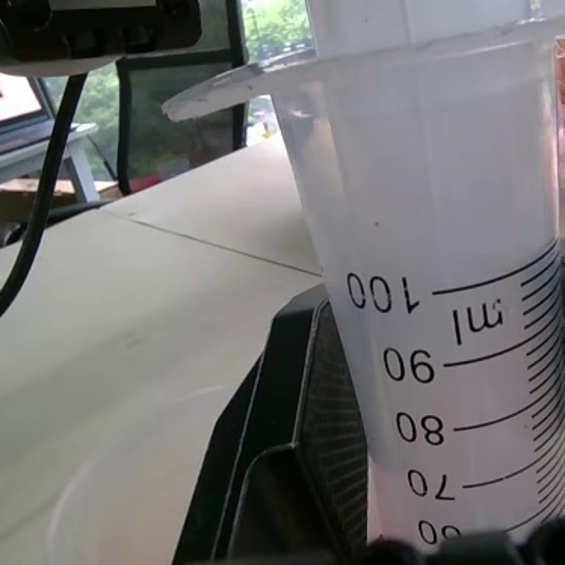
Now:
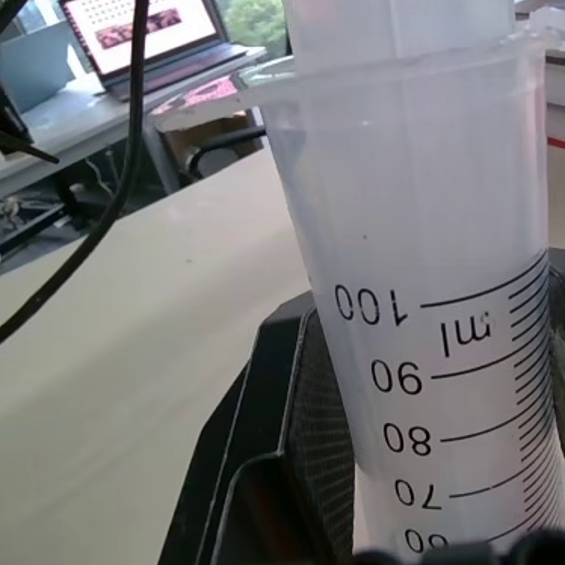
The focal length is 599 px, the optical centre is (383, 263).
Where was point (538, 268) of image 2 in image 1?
on the gripper
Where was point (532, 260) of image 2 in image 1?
on the gripper
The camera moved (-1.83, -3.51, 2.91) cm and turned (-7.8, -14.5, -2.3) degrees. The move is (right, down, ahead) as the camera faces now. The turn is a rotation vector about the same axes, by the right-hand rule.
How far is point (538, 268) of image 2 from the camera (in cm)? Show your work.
Match in image 1: it moves with the camera, so can't triangulate
Depth ≈ 7.6 cm
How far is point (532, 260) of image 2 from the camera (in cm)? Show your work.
Match in image 1: it moves with the camera, so can't triangulate
Depth ≈ 7.5 cm
